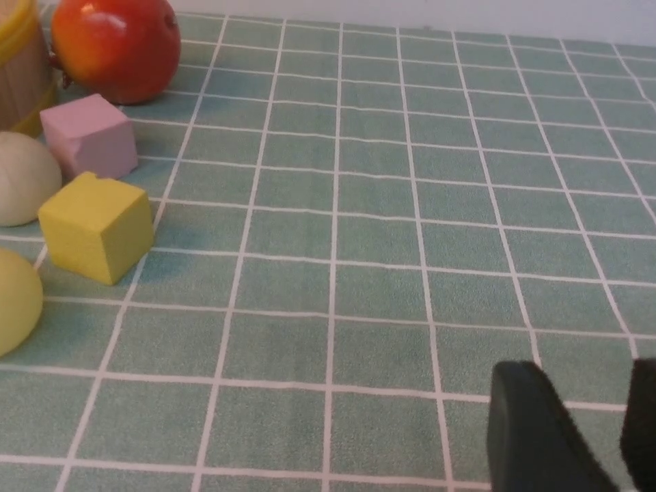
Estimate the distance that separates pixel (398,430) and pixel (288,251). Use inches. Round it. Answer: Approx. 5 in
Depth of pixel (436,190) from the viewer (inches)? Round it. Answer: Approx. 15 in
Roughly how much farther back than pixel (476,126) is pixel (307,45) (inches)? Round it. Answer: Approx. 3 in
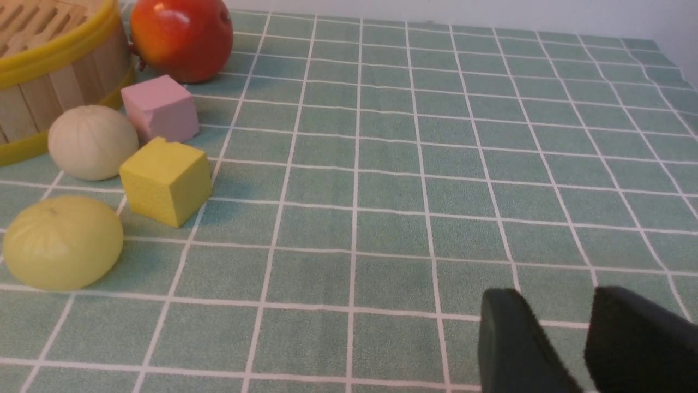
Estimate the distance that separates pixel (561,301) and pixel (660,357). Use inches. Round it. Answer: Approx. 8 in
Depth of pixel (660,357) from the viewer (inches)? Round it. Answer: Approx. 4 in
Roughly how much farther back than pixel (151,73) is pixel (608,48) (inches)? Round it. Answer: Approx. 5 in
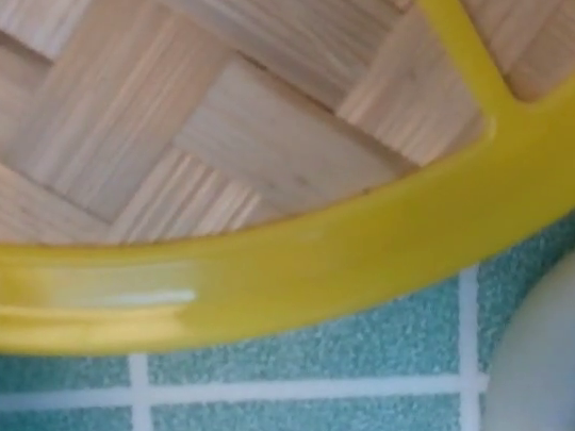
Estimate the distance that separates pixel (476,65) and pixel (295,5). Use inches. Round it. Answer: Approx. 1 in
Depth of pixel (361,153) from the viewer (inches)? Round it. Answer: Approx. 5 in
